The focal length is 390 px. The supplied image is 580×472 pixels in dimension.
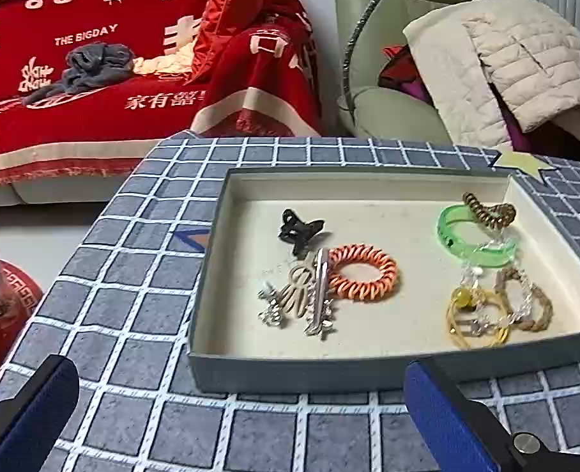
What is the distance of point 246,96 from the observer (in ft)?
2.96

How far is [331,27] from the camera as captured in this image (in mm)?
1570

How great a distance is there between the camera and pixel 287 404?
201mm

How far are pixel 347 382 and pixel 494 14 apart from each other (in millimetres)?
865

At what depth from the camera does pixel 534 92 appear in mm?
597

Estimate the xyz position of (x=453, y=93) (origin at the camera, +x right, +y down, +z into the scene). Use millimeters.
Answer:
(340, -288, 720)

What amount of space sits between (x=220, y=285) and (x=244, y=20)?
3.488ft

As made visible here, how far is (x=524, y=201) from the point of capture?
33.7 cm

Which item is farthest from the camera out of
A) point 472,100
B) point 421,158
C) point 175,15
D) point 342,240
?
point 175,15

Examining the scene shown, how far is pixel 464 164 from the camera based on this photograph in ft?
1.48

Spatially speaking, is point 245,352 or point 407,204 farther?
point 407,204

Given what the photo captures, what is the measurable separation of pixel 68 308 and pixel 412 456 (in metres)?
0.24

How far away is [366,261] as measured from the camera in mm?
290

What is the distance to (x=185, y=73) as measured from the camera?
46.71 inches

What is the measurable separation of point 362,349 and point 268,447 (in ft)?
0.27

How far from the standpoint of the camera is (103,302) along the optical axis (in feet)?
0.85

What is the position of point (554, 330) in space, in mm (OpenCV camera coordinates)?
(196, 66, 236)

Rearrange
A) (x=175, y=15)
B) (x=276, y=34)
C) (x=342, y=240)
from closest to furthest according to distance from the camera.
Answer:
(x=342, y=240) < (x=276, y=34) < (x=175, y=15)

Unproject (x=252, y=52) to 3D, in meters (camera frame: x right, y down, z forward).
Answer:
(-0.080, -0.439, 0.870)

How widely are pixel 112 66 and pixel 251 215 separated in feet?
3.90

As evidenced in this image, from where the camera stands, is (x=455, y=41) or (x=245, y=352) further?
(x=455, y=41)

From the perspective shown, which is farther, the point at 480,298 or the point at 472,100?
the point at 472,100

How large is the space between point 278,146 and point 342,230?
0.622 feet
